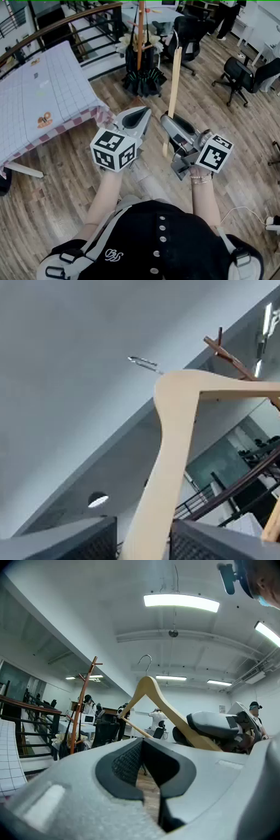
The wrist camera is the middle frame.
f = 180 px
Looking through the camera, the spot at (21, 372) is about 231 cm away.
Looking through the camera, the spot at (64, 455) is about 234 cm away.
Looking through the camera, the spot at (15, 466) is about 293 cm away.
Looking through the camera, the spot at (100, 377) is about 231 cm away.
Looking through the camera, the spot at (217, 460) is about 651 cm away.
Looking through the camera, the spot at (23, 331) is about 195 cm away.
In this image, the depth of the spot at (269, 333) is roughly 350 cm.
